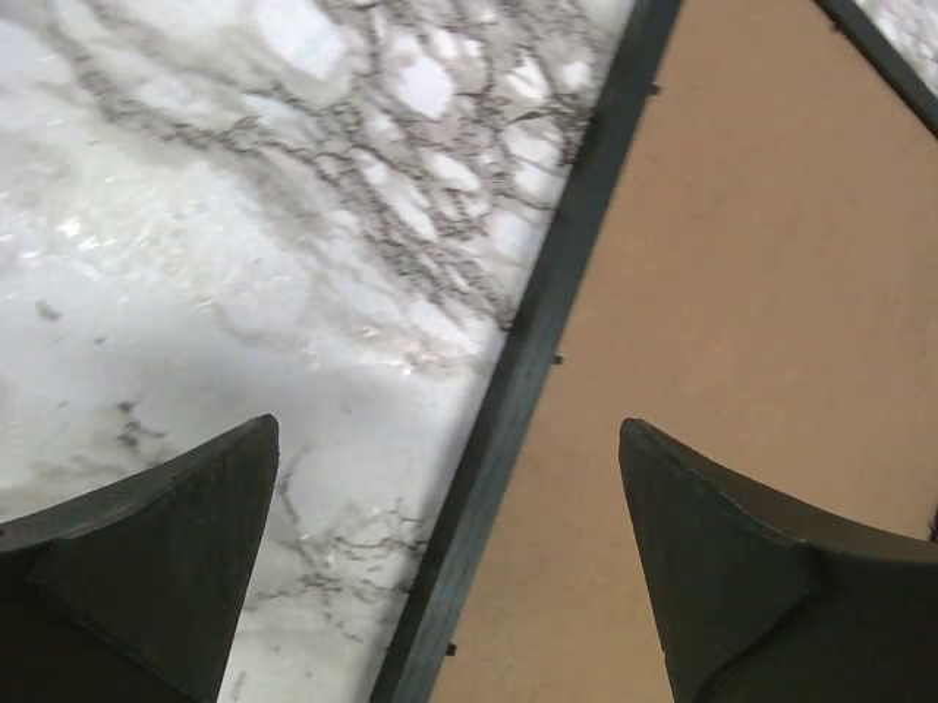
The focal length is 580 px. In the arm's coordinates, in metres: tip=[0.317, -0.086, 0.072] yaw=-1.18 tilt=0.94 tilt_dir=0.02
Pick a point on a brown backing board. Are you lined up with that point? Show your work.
Brown backing board: at (756, 311)
Where the gripper would land if lowered vertically: (377, 408)
Gap right in the image ≈ 0.184 m
Gap up in the image ≈ 0.039 m
Image right, in the arm's axes = (cos(yaw), sin(yaw)) = (cos(-1.18), sin(-1.18)) = (0.381, -0.925)
Image up, in the arm's axes = (-sin(yaw), cos(yaw)) = (0.925, 0.381)
Move = gap right * image right + gap up * image up = 0.184 * (0.381, -0.925) + 0.039 * (0.925, 0.381) = (0.106, -0.155) m
Goal = tip + move = (0.317, -0.086) + (0.106, -0.155) = (0.423, -0.241) m
Length of the move = sqrt(0.106^2 + (-0.155)^2) = 0.188 m
Lined up (within 0.02 m)? 0.188 >= 0.02, so no
